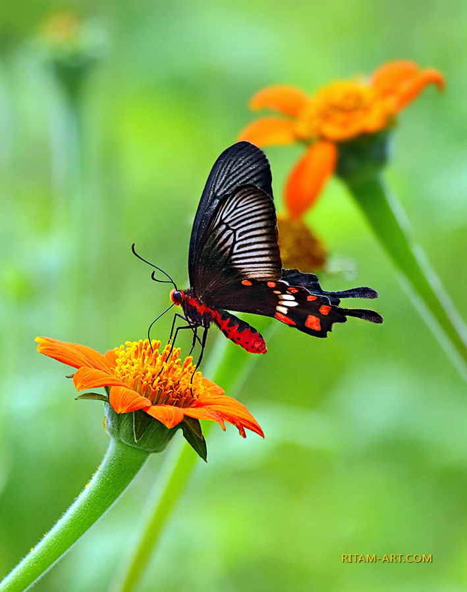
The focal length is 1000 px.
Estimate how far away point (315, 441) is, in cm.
36.9
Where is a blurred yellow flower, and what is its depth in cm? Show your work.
Location: (332, 122)
Edges: (259, 145), (431, 68)
Span in pixels = sqrt((431 - 259)**2 + (145 - 68)**2) = 188 px
Actual span ~ 6.4 cm
Depth = focal length * actual span / span in pixels = 1000 * 6.4 / 188 = 34.0 cm
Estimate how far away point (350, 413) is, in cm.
40.2
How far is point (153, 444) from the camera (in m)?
0.246
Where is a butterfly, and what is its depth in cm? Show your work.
Location: (250, 262)
Edges: (211, 171), (311, 335)
Span in pixels = sqrt((311 - 211)**2 + (335 - 171)**2) = 192 px
Actual span ~ 5.4 cm
Depth = focal length * actual span / span in pixels = 1000 * 5.4 / 192 = 28.1 cm
